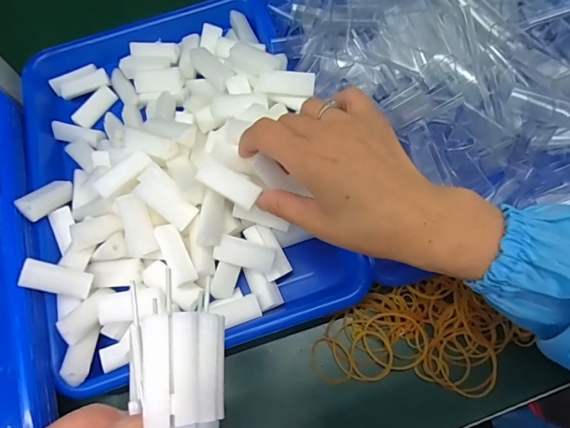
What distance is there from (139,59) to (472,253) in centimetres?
33.4

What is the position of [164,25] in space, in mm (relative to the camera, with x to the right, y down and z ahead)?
(-123, -193, 396)

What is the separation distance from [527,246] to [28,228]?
13.58 inches

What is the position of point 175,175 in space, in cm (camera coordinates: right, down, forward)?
(-8.2, -2.9, 29.1)

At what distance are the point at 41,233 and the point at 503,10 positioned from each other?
415 millimetres

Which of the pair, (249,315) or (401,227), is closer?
(401,227)

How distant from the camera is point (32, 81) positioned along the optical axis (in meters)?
0.372

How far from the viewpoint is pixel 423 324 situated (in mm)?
295

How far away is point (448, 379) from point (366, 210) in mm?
157

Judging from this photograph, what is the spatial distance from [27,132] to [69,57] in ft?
0.292

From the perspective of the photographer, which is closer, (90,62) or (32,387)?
(32,387)

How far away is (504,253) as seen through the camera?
7.91 inches

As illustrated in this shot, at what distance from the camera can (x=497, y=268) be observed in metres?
0.203

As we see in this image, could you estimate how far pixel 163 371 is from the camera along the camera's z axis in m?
0.161

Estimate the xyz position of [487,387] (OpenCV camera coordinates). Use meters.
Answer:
(0.146, 0.125, 0.279)

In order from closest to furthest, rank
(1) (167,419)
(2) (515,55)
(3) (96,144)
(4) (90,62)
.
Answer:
1. (1) (167,419)
2. (2) (515,55)
3. (3) (96,144)
4. (4) (90,62)

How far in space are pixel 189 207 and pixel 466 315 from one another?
224mm

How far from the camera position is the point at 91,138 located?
1.175 feet

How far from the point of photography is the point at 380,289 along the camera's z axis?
0.305m

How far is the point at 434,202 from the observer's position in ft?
0.724

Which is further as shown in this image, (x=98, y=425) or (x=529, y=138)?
(x=529, y=138)

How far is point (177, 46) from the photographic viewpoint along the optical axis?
1.227 ft

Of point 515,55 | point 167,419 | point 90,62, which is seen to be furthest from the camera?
point 90,62
